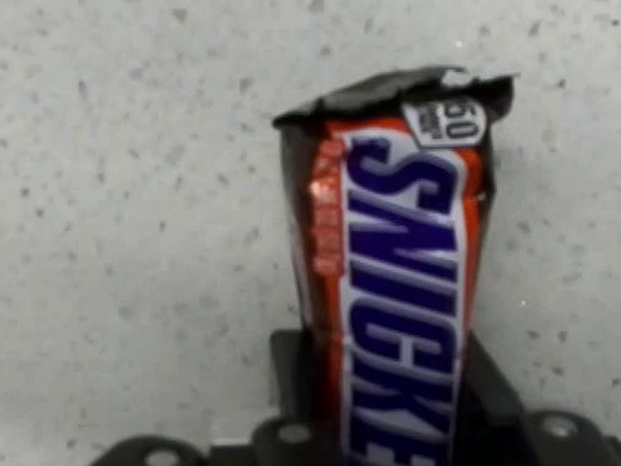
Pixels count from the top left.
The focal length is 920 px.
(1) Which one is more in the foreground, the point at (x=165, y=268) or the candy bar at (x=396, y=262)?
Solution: candy bar at (x=396, y=262)
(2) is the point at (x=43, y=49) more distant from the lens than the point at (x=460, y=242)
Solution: yes
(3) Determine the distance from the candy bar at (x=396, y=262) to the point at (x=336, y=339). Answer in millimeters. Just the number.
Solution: 15
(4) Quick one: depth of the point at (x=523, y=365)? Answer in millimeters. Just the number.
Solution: 199
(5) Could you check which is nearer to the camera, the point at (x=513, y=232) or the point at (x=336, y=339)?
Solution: point at (x=336, y=339)
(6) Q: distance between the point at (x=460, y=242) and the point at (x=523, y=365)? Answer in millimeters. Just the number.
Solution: 69
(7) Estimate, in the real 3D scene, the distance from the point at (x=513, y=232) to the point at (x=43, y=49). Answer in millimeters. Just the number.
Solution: 99
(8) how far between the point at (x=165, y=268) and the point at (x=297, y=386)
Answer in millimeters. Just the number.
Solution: 49
